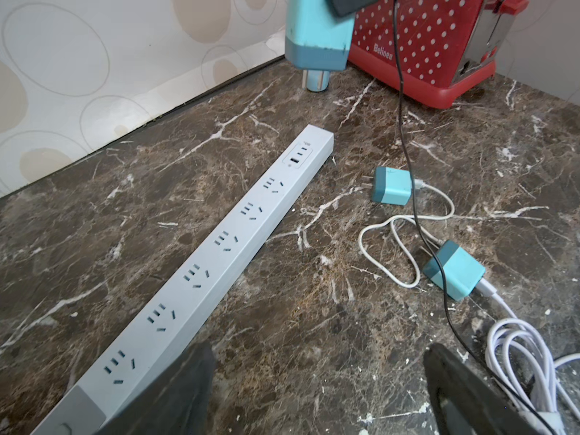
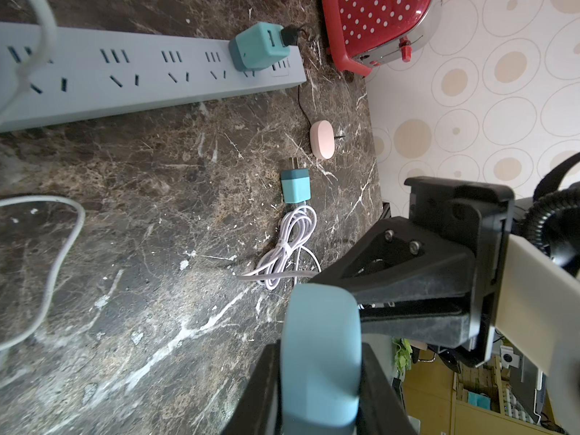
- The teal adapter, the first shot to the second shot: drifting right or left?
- left
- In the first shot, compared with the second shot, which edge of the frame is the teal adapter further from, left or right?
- left
